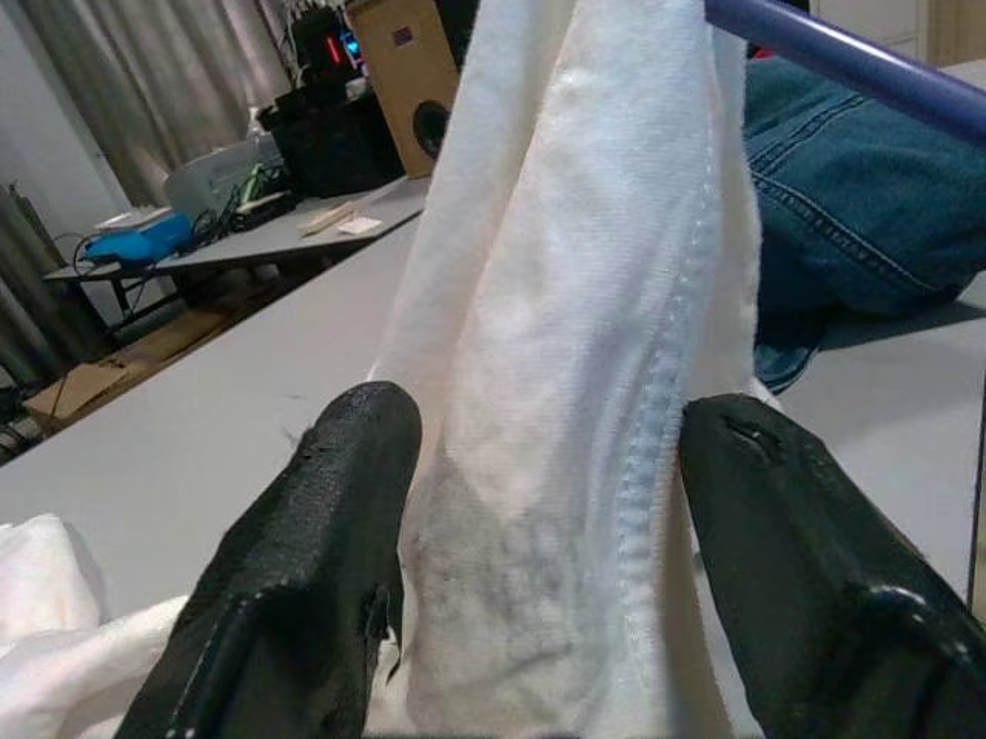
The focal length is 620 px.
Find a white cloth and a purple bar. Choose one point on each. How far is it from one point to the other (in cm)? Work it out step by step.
White cloth: pixel (587, 227), depth ≈ 9.6 cm
Purple bar: pixel (834, 53), depth ≈ 8.9 cm
Offset across the image ≈ 4.2 cm
Depth offset = 9.6 − 8.9 = 0.7 cm
Distance = √(offset across the image² + depth offset²) = √(4.2² + 0.7²) = 4.3 cm
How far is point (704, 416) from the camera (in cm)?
9.0
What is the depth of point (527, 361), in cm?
9.4
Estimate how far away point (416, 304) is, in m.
0.12
